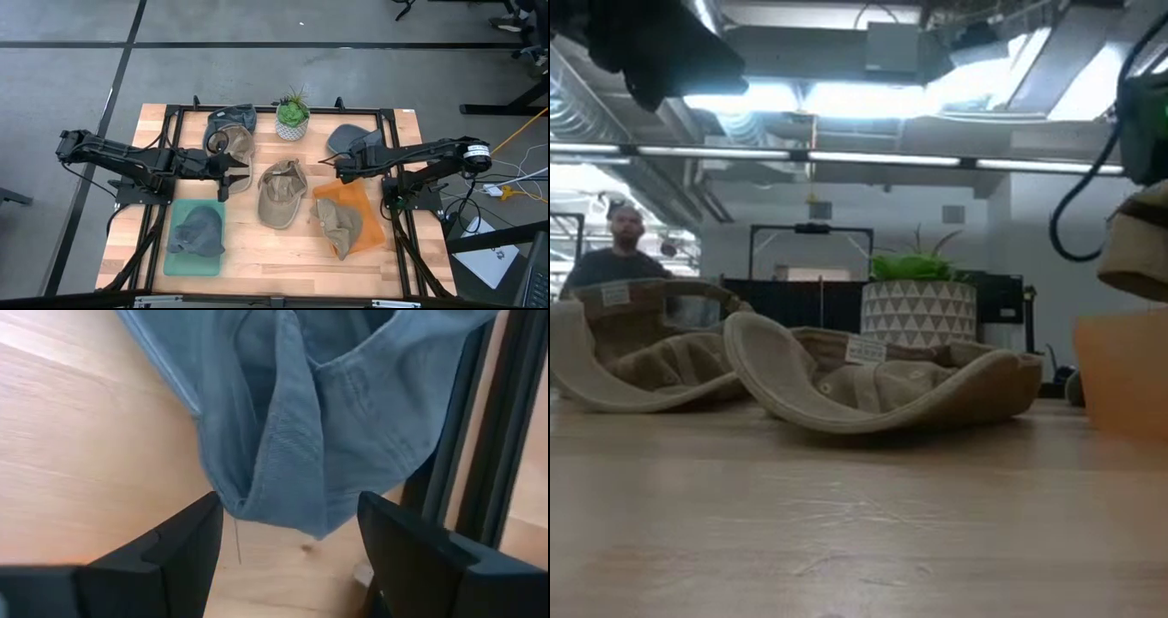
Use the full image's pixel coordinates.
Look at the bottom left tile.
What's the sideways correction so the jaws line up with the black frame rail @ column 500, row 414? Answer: right: 164 mm
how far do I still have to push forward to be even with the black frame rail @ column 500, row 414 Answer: ~125 mm
